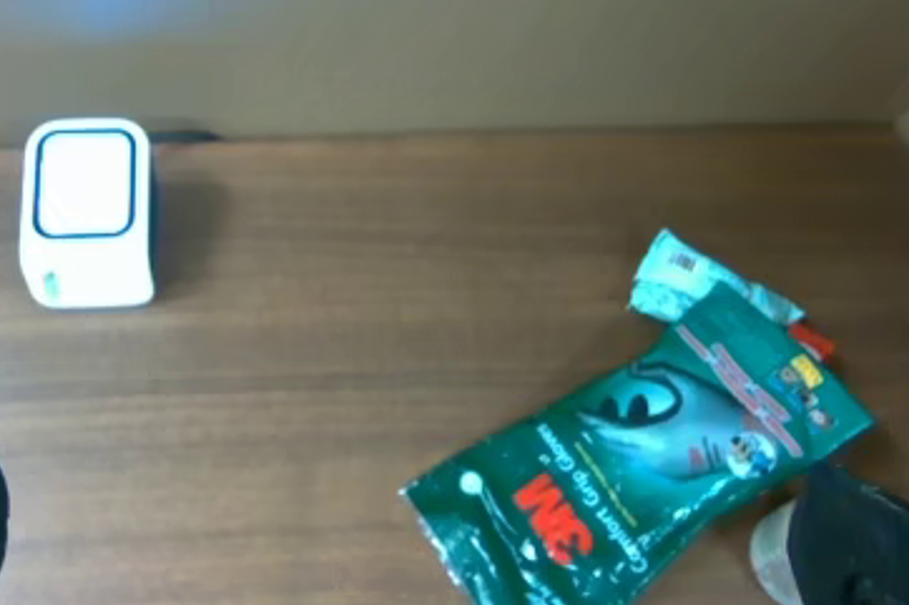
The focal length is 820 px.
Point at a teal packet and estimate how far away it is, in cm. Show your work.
Location: (576, 500)
Opposite edges: (462, 584), (813, 359)
Size in the image = √((813 − 462)² + (584 − 359)²) = 417 px
Physical size ≈ 28.5 cm
Distance = focal length × physical size / size in the image = 820 × 28.5 / 417 = 56.0 cm
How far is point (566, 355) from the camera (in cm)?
62.7
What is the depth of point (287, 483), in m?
0.555
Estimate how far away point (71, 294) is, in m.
0.597
